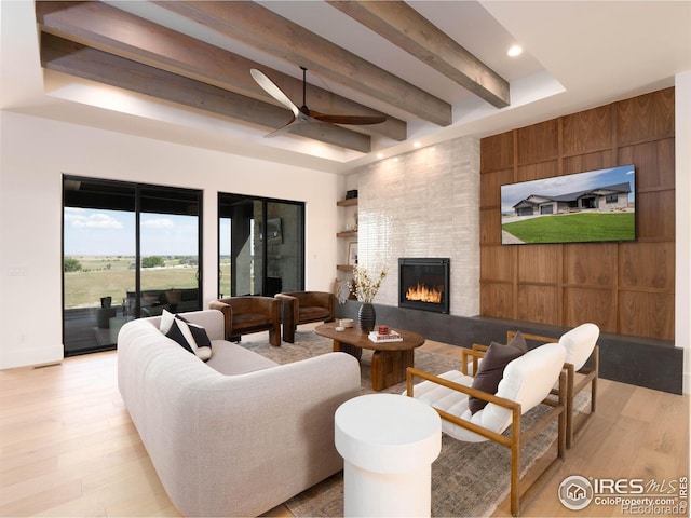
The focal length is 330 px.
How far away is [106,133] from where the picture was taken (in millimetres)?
4453

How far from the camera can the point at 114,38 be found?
2.74 m

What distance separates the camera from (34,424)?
255 centimetres

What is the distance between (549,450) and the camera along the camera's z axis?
2.23 meters

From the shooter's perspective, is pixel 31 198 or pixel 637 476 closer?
pixel 637 476

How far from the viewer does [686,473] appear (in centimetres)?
198

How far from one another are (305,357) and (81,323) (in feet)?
10.1

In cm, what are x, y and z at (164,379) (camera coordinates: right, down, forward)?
(-89, 60, 164)

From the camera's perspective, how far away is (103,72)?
3301mm

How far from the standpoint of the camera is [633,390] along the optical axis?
322 cm

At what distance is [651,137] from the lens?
3.49 m

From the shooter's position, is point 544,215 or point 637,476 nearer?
point 637,476

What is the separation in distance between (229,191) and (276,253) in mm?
1460

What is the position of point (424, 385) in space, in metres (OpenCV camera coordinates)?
(0.56, 0.89, 2.32)

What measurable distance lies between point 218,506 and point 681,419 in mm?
3424

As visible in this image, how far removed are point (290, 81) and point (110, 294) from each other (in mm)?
3787

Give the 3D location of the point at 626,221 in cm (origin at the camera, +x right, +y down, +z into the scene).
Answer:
(307, -41, 361)

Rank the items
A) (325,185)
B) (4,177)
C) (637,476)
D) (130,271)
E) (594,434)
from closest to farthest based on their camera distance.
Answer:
(637,476)
(594,434)
(4,177)
(130,271)
(325,185)

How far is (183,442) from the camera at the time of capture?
1.47 meters

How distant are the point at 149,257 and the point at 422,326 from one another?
4.32m

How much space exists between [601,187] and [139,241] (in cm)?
604

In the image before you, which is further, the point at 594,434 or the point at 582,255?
the point at 582,255

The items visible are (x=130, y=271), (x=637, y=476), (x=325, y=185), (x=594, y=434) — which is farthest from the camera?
(x=325, y=185)
